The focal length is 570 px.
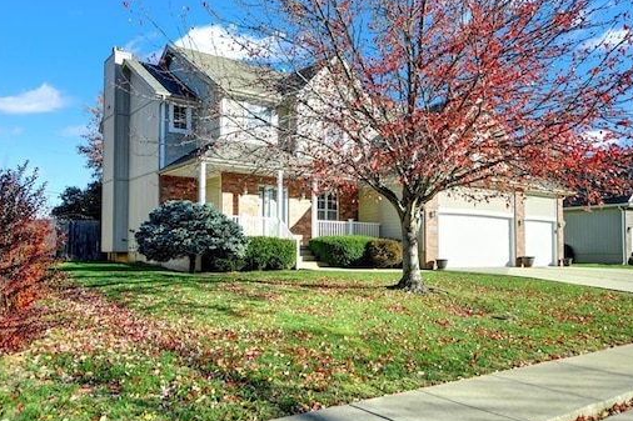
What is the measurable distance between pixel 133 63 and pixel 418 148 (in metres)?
14.1

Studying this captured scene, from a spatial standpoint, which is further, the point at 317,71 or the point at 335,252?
the point at 335,252

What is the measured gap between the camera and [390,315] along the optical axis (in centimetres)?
946

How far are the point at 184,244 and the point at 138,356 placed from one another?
895 cm

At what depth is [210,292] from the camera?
1060 centimetres

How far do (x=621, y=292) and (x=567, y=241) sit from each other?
57.8 feet

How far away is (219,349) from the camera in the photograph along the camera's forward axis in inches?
265

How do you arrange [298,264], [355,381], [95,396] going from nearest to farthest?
[95,396] → [355,381] → [298,264]

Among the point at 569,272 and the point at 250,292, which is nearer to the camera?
the point at 250,292

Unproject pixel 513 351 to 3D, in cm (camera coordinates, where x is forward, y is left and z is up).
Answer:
(772, -265, -190)

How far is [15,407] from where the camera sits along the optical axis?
458 cm

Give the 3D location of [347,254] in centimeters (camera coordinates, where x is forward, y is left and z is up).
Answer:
(1859, -100, -143)

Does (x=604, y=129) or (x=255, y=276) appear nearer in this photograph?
(x=604, y=129)

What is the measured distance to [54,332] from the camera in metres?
6.93

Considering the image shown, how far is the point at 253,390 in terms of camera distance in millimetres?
5442

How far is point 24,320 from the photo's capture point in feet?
20.0

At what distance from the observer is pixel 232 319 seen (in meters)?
8.33

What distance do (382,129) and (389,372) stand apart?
565 cm

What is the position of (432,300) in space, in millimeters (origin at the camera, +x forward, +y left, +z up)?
(11322, -2290, -1783)

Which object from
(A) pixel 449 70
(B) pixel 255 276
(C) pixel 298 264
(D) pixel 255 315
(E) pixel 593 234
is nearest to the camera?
(D) pixel 255 315

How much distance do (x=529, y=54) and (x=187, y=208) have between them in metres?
9.59

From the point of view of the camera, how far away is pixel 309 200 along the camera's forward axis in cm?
2096

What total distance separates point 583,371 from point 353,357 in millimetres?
2712
